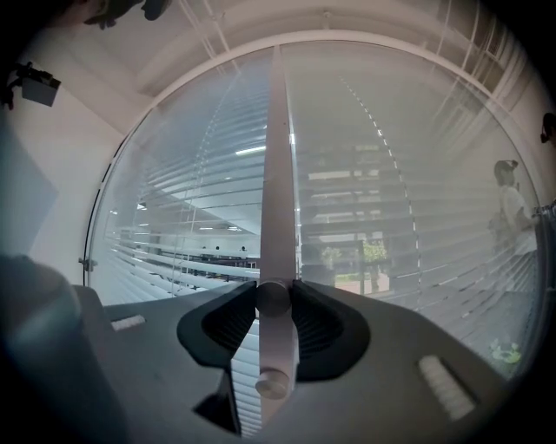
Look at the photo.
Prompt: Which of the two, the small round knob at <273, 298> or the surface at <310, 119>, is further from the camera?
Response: surface at <310, 119>

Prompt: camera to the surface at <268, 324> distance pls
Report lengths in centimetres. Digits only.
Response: 11.2

